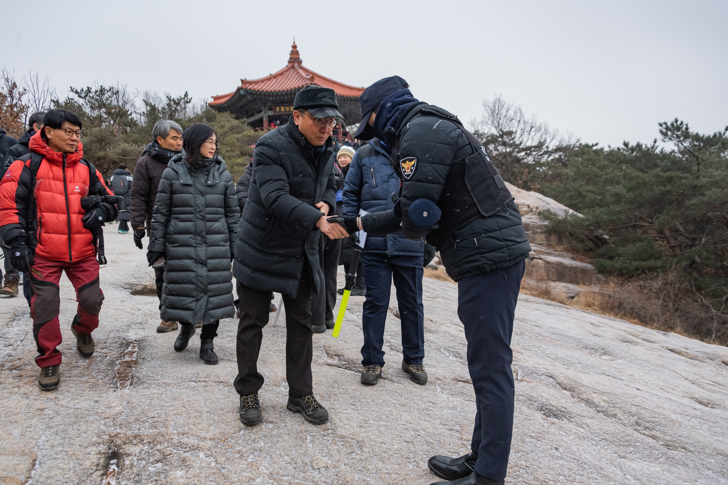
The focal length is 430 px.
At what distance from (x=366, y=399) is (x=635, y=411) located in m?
2.07

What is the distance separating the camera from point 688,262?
1053cm

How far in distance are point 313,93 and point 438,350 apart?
2.69m

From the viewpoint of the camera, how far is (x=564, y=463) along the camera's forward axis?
2.33 m

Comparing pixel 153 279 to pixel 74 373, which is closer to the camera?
pixel 74 373

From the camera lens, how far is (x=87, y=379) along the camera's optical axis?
9.53ft

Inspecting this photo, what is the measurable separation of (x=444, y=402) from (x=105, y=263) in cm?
263

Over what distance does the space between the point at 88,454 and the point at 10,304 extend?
10.5 feet

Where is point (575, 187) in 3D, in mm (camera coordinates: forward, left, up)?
(15227, -7537, 1960)

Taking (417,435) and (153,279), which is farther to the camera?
(153,279)

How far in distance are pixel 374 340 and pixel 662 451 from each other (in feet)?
6.43

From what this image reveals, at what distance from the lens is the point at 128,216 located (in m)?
3.88

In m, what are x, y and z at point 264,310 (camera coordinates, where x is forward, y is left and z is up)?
(2.54, 0.59, -0.40)

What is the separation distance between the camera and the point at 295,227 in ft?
7.77

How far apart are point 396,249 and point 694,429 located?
2.48m

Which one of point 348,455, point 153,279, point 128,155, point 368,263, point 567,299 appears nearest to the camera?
point 348,455

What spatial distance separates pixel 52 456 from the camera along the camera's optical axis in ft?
6.73

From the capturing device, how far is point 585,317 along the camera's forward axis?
693 cm

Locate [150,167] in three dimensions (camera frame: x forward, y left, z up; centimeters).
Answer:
(395, 198, 69)

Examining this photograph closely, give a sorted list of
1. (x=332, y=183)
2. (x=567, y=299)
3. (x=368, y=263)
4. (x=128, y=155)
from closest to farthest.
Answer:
(x=332, y=183), (x=368, y=263), (x=567, y=299), (x=128, y=155)

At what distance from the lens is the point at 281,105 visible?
19953mm

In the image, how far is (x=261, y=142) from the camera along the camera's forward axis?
242cm
